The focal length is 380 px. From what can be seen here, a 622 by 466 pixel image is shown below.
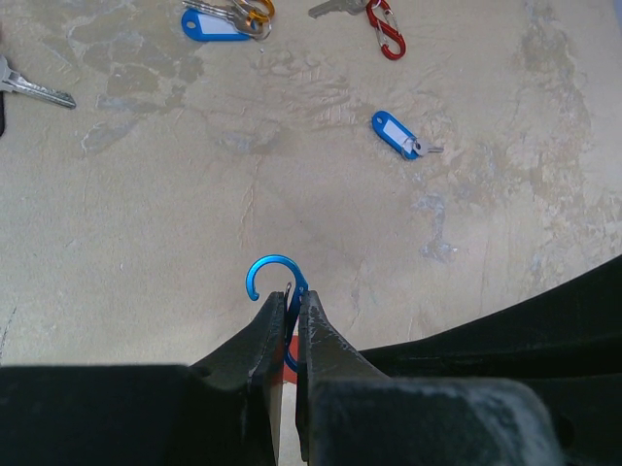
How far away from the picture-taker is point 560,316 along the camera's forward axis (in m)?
0.095

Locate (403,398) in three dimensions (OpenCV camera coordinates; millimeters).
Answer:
(7, 14, 31)

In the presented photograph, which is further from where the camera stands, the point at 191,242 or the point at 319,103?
the point at 319,103

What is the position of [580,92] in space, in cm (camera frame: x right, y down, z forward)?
(28.3, -15.4, 40.0)

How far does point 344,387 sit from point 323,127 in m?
0.259

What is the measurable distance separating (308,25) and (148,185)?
16.7 centimetres

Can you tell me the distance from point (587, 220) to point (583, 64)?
17.4cm

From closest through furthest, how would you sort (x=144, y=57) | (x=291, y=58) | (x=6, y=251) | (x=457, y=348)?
1. (x=457, y=348)
2. (x=6, y=251)
3. (x=144, y=57)
4. (x=291, y=58)

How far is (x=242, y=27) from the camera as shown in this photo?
0.255 m

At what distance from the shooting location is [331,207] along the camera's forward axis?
0.270 m

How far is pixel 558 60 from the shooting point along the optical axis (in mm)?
391

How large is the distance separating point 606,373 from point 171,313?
8.05 inches

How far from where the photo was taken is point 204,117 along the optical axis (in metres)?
0.242

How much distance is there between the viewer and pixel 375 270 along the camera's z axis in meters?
0.278

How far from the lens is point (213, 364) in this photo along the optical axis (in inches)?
3.05

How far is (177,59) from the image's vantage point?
0.785 ft

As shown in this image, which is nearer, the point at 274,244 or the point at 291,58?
the point at 274,244

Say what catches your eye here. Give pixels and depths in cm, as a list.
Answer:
- blue S-shaped clip (275, 277): 24.9 cm
- orange clip (262, 14): 25.9 cm
- red clip (386, 17): 30.7 cm
- bare silver key (34, 87): 20.6 cm
